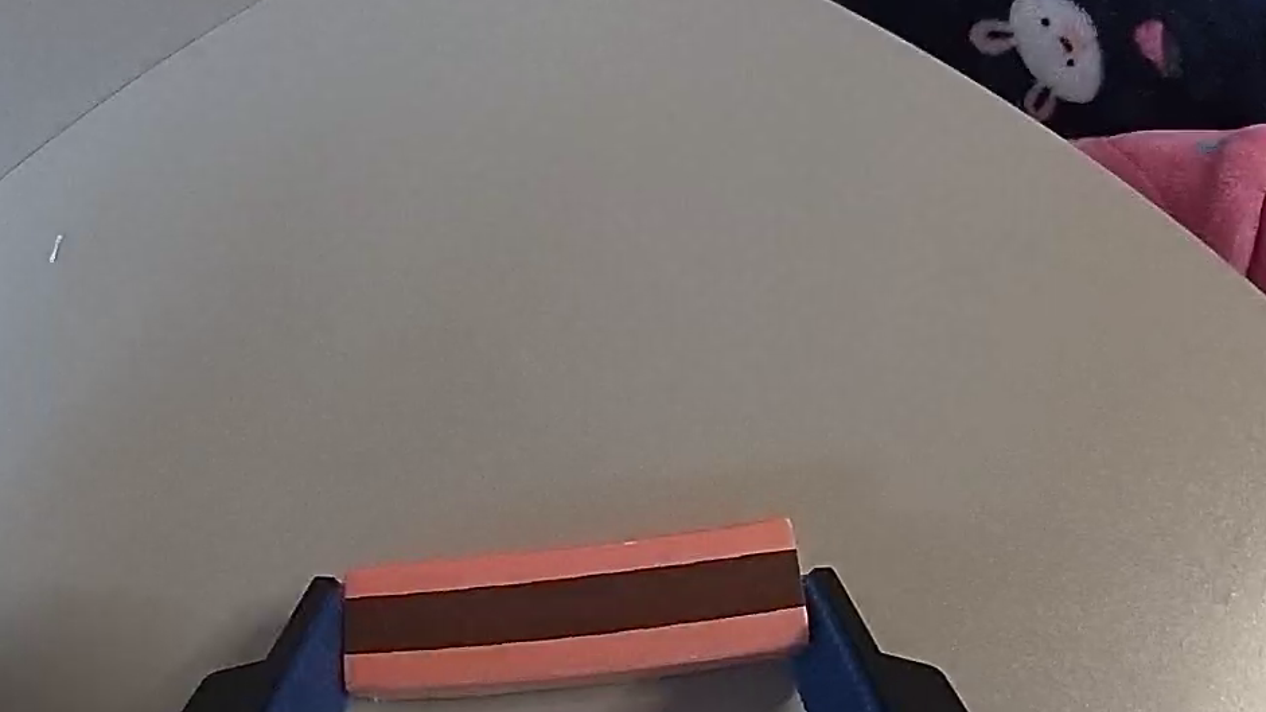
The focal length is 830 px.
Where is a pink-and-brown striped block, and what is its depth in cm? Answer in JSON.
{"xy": [515, 621], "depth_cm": 10.9}
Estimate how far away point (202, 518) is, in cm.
14.8
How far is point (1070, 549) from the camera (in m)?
0.12
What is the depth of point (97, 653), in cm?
13.5
